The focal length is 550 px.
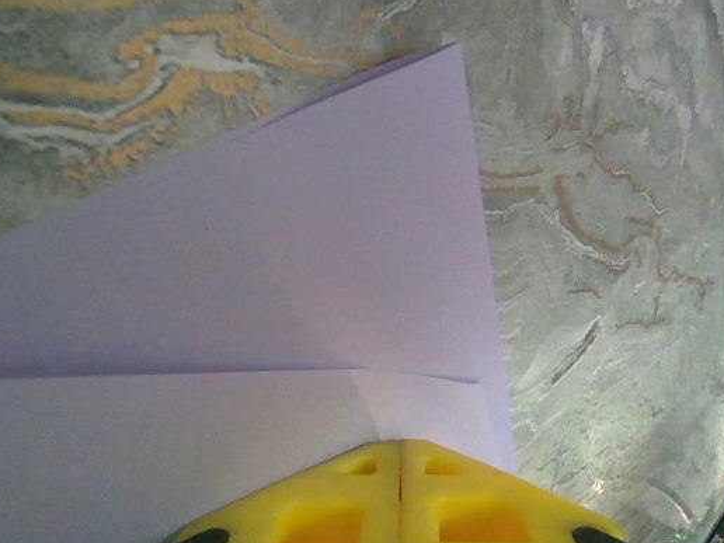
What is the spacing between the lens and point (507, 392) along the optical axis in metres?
0.12

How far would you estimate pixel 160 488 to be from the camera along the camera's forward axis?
6.4cm

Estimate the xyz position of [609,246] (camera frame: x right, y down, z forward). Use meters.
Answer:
(0.062, -0.006, 0.135)

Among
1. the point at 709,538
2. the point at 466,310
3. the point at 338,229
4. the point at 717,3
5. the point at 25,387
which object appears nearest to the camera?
the point at 25,387

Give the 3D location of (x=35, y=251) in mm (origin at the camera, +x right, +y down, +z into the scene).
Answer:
(-29, -2, 51)

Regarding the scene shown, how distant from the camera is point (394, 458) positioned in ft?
0.27

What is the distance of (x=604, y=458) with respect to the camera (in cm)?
17.2

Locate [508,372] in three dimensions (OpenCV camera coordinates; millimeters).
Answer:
(31, 21, 115)

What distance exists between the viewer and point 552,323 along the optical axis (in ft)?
0.41

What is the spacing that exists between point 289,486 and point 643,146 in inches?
4.62

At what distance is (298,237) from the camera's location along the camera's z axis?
70 mm

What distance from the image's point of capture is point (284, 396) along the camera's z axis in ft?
0.24

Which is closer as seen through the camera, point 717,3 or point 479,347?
point 479,347

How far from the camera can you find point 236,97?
0.06 m

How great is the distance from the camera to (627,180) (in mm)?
134

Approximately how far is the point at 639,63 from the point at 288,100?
0.319ft

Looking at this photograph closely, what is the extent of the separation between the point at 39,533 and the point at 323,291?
4.0 cm

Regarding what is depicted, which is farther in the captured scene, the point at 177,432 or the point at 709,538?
the point at 709,538

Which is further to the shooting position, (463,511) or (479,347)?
(479,347)

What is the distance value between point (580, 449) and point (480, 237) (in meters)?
0.09

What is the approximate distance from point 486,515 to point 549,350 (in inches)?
2.48

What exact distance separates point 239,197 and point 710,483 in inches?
14.23

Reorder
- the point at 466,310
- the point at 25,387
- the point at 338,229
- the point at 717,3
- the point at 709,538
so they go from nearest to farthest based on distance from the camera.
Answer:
the point at 25,387
the point at 338,229
the point at 466,310
the point at 717,3
the point at 709,538
